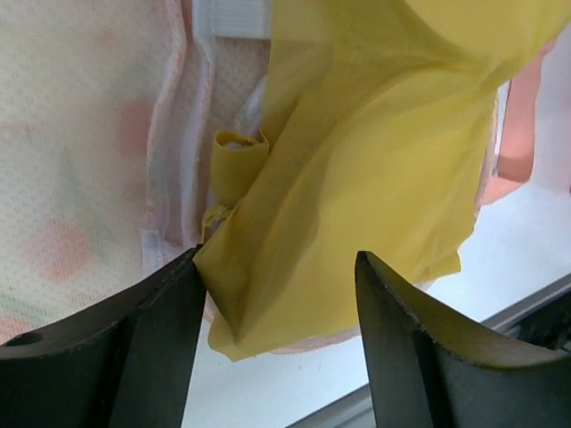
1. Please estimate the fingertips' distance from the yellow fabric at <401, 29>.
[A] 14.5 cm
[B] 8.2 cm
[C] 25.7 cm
B
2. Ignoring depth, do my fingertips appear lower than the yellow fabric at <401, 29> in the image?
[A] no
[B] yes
B
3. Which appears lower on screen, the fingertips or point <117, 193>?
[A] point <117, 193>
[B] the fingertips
B
